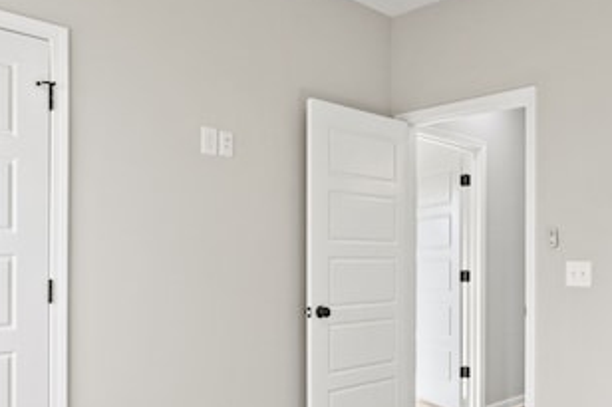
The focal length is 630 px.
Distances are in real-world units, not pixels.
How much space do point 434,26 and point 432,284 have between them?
213 centimetres

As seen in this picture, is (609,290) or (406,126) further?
(406,126)

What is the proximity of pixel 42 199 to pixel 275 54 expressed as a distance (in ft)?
4.94

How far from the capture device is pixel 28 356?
97.9 inches

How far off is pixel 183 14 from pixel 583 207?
2206 millimetres

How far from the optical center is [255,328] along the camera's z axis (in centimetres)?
329

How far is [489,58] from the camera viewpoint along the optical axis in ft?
11.9

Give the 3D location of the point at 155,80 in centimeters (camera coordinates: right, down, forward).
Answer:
(-68, -56, 295)

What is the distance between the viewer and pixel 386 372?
380 cm

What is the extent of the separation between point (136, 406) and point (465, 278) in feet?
9.42

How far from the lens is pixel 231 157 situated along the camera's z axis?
3.23 metres

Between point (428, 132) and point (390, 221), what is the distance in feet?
2.94

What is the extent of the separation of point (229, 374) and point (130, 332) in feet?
2.01

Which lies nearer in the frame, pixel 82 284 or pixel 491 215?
pixel 82 284

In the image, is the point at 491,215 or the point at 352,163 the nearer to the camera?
the point at 352,163

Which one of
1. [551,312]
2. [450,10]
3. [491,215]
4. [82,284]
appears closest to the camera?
[82,284]

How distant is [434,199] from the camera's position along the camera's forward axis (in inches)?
203

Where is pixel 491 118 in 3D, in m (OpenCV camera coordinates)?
(1.51, -0.68, 5.03)

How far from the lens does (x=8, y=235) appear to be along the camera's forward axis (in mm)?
2462

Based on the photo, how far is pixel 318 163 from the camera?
138 inches

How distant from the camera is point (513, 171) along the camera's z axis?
523 centimetres

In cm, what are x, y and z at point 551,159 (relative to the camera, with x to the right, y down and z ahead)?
(132, -23, 330)

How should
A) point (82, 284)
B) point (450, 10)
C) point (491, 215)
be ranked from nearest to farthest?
point (82, 284) < point (450, 10) < point (491, 215)
